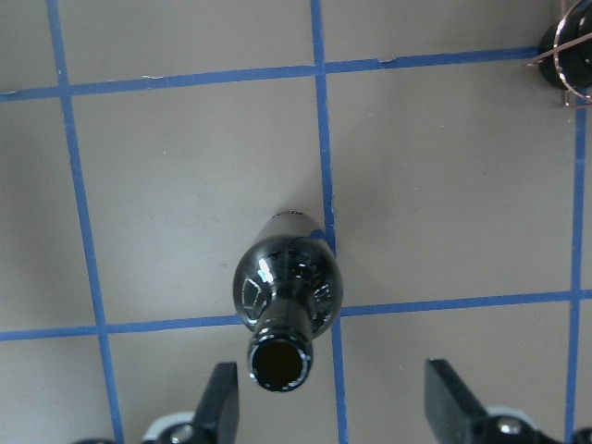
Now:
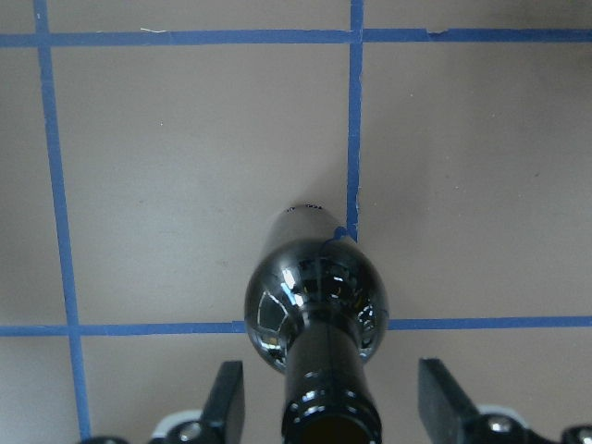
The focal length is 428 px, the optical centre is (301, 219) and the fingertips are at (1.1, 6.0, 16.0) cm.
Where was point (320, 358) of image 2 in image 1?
[277, 315]
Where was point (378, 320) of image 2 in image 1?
[333, 296]
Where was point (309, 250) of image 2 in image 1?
[280, 244]
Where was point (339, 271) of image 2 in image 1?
[302, 259]
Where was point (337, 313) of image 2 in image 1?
[299, 290]
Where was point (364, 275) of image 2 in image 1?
[323, 262]
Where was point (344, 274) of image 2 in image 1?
[307, 261]
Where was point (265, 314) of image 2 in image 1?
[247, 295]
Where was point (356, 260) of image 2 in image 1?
[317, 251]
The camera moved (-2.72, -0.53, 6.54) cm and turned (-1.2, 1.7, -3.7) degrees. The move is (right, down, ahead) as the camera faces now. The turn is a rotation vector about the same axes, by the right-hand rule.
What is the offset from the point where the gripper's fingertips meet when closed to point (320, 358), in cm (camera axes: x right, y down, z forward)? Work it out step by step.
Same point in image 1: (277, 315)
Lens distortion: small
With the camera's turn undone = (277, 315) rotated by (1.2, -1.7, 3.7) degrees = (259, 304)
Shift in x = 259 − 320 = -61 px
Pixels from centre = 259 − 301 = -42 px
Depth = (focal length × move right − pixels from centre × move ahead) ÷ shift = (428 × (-2.72) − (-42) × 6.54) ÷ (-61) = (-1164.16 − (-274.68)) ÷ (-61) = -889.48 ÷ (-61) = 14.6 cm
Right of the camera = (x − centre x) × depth ÷ focal length = (320 − 301) × 14.6 ÷ 428 = 0.6 cm
Down from the camera = (y − centre y) × depth ÷ focal length = (358 − 219) × 14.6 ÷ 428 = 4.7 cm
From the fingertips = (right, down, depth) − fingertips = (0.6, 4.7, 14.6) − (1.1, 6.0, 16.0) = (-0.5, -1.3, -1.4) cm
Between the fingers? maybe
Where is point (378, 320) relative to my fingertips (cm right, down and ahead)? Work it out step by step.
Same point in image 1: (333, 296)
Lens distortion: small
With the camera's turn undone = (333, 296) rotated by (1.2, -1.7, 3.7) degrees = (315, 288)
Shift in x = 315 − 378 = -63 px
Pixels from centre = 315 − 301 = 14 px
Depth = (focal length × move right − pixels from centre × move ahead) ÷ shift = (428 × (-2.72) − 14 × 6.54) ÷ (-63) = (-1164.16 − 91.56) ÷ (-63) = -1255.72 ÷ (-63) = 19.9 cm
Right of the camera = (x − centre x) × depth ÷ focal length = (378 − 301) × 19.9 ÷ 428 = 3.6 cm
Down from the camera = (y − centre y) × depth ÷ focal length = (320 − 219) × 19.9 ÷ 428 = 4.7 cm
From the fingertips = (right, down, depth) − fingertips = (3.6, 4.7, 19.9) − (1.1, 6.0, 16.0) = (2.5, -1.3, 3.9) cm
Between the fingers? no
